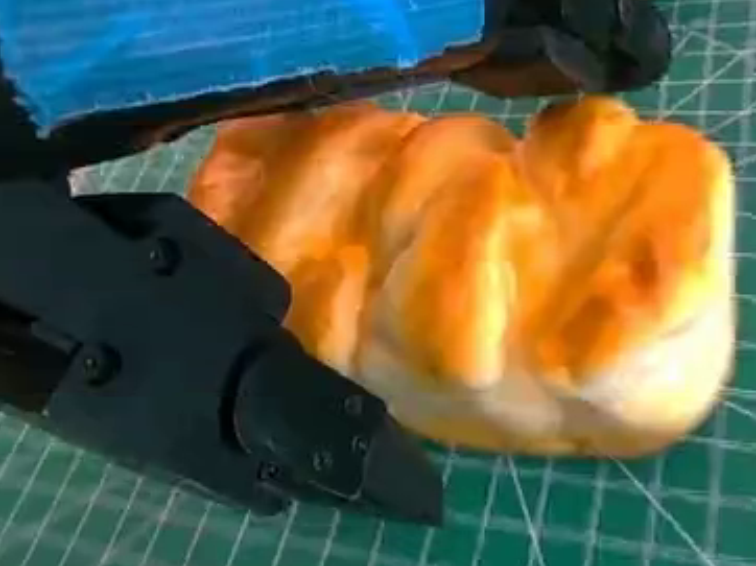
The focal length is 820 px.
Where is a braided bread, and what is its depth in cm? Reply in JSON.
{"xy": [495, 266], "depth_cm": 12.9}
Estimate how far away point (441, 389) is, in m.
0.131
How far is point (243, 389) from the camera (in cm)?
9.0
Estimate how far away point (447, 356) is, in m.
0.127
